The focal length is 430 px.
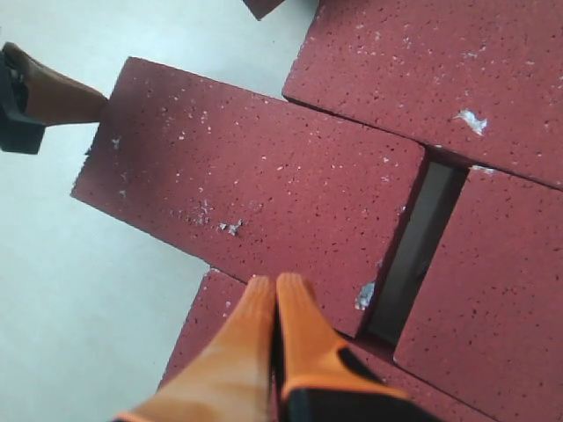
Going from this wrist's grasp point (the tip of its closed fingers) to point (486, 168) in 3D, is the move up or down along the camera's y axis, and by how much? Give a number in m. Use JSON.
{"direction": "up", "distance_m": 0.045}

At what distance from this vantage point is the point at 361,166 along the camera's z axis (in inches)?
10.30

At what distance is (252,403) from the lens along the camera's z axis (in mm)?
62

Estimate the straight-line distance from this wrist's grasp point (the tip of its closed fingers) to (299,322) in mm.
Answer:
31

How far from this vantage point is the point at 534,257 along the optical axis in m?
0.222

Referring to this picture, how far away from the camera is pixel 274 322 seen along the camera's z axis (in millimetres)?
95

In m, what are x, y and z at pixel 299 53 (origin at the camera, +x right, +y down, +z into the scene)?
(0.013, -0.093, 0.288)

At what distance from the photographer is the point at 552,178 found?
0.225 meters

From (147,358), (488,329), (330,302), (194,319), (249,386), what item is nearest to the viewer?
(249,386)

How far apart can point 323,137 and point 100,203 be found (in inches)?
6.91

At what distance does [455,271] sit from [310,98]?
0.135m

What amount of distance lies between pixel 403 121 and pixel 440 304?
0.106 meters

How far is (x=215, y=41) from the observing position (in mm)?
369

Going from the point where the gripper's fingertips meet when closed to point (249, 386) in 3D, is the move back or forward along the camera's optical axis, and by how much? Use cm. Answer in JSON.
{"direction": "back", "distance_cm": 5.3}

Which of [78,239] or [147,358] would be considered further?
[78,239]

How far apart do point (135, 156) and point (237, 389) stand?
28.0cm

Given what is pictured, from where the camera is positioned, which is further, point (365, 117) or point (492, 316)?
point (365, 117)

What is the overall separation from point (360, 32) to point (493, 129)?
0.101 meters

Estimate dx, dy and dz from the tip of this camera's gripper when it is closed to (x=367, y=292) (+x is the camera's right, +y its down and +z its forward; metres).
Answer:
(0.050, 0.025, 0.129)

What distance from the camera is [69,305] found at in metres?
0.386

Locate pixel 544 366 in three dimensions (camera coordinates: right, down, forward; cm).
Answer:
(12.9, 8.5, 21.4)

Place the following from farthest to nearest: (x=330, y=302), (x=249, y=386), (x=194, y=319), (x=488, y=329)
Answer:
(x=194, y=319), (x=330, y=302), (x=488, y=329), (x=249, y=386)

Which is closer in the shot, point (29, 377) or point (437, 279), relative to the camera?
point (437, 279)

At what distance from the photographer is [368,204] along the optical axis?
25.7cm

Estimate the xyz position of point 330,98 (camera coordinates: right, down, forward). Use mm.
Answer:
(32, -60, 276)

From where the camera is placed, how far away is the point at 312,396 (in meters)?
0.065
